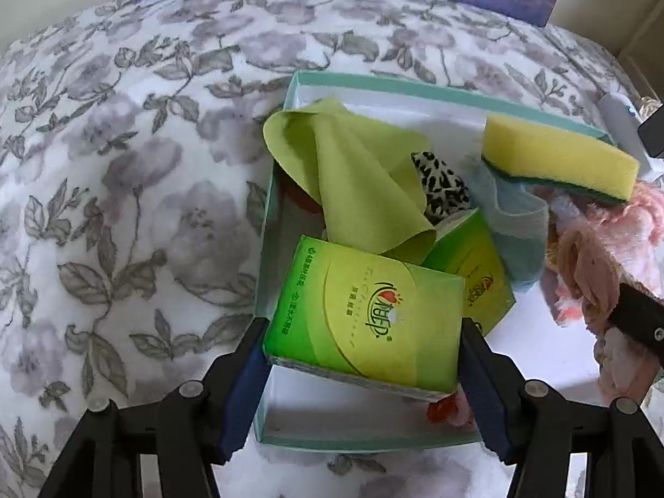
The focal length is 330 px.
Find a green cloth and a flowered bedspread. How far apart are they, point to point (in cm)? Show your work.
Green cloth: at (353, 163), depth ≈ 15.0 cm
Flowered bedspread: at (97, 165), depth ≈ 19.9 cm
Difference in the image plane ≈ 20.7 cm
Depth difference = 19.9 - 15.0 = 4.9 cm
Straight-line distance = √(difference in the image plane² + depth difference²) = √(20.7² + 4.9²) = 21.3 cm
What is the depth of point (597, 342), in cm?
13.0
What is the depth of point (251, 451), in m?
0.149
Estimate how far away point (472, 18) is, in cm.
33.9
